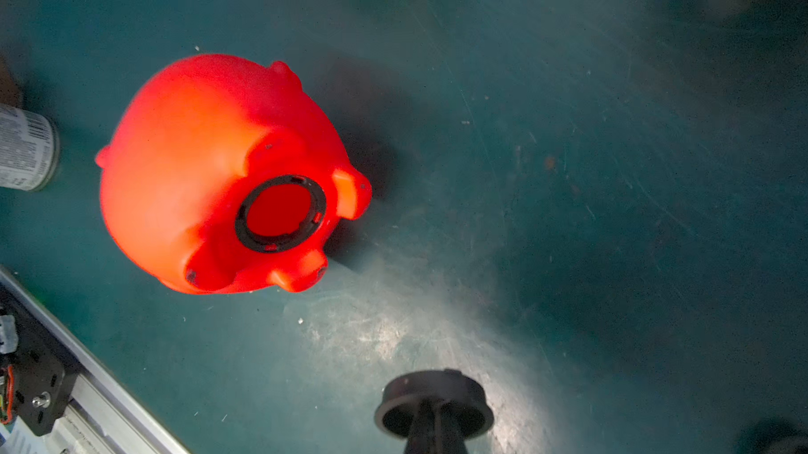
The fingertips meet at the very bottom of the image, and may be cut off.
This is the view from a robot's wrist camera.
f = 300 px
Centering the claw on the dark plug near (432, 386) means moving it 2 mm right and 12 mm up.
